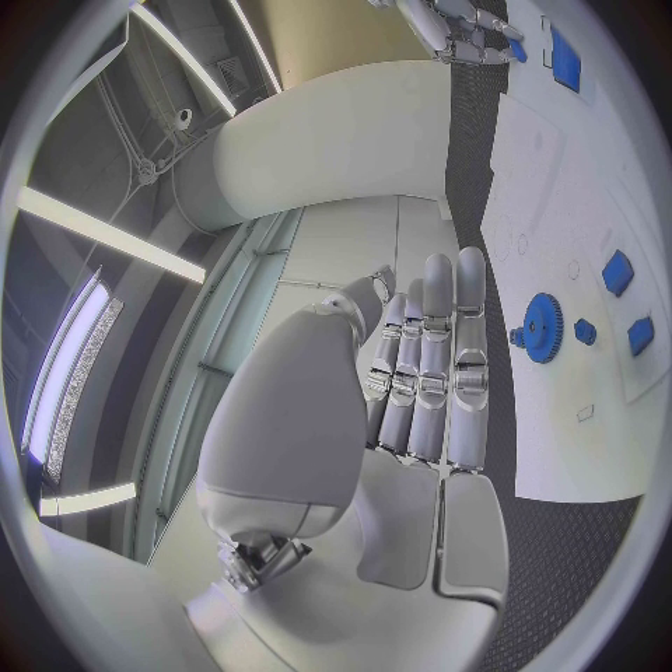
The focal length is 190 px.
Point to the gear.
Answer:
(542, 326)

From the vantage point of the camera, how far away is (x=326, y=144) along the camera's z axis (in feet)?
3.127

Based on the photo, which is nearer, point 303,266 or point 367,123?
point 367,123

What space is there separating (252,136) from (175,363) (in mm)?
1591

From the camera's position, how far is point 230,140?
3.095ft

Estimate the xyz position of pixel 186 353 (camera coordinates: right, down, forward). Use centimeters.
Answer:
(-138.0, 11.5, 139.4)

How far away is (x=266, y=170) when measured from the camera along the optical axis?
112.2cm

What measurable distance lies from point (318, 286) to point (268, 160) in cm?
82.8

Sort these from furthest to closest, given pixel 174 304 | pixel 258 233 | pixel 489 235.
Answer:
pixel 258 233 > pixel 174 304 > pixel 489 235

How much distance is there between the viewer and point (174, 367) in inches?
51.91

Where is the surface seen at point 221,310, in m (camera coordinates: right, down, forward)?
(-1.179, -0.221, 1.688)

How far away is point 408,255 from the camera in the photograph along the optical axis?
119.1 centimetres

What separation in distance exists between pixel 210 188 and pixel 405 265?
66.14 inches

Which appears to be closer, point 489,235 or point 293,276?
point 489,235

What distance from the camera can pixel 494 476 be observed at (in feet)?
0.680

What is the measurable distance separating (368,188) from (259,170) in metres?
0.805

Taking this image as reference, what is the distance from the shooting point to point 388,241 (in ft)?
4.102

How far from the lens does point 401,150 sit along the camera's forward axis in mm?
898
